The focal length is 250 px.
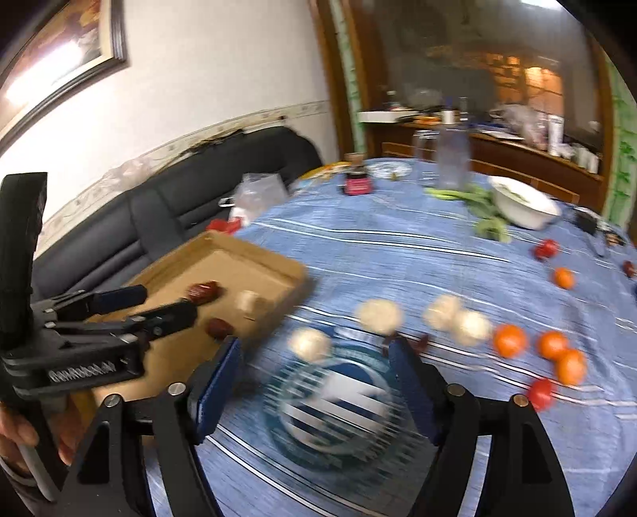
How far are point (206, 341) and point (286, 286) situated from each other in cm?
11.7

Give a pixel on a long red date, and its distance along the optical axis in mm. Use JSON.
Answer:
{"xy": [204, 291], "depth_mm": 272}

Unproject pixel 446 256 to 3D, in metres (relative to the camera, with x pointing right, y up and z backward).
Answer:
(0.172, 0.023, -0.286)

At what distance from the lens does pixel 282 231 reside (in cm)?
40.1

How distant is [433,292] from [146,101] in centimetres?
143.5

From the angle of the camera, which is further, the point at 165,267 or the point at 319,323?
the point at 165,267

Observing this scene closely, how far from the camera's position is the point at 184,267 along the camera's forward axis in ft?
1.12

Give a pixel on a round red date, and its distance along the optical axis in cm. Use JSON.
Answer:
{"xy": [218, 327], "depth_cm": 23.4}

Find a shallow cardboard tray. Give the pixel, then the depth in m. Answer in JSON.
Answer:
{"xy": [278, 262], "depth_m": 0.295}

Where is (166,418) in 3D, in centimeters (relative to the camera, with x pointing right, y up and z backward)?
(-4.6, -4.4, -5.5)

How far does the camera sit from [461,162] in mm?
379

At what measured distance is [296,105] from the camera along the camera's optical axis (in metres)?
1.32

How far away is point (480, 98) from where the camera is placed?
2.250ft

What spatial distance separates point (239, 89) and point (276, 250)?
1303 mm

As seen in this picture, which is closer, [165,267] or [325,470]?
[325,470]

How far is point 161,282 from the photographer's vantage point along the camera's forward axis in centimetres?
31.5

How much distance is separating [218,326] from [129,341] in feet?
0.53

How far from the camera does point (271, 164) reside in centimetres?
116.9

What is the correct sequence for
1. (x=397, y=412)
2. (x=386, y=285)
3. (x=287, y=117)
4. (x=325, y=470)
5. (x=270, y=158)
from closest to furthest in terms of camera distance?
1. (x=325, y=470)
2. (x=397, y=412)
3. (x=386, y=285)
4. (x=270, y=158)
5. (x=287, y=117)

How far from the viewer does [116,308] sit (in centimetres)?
15.5

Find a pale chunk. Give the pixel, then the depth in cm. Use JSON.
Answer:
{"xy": [247, 300], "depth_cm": 24.8}
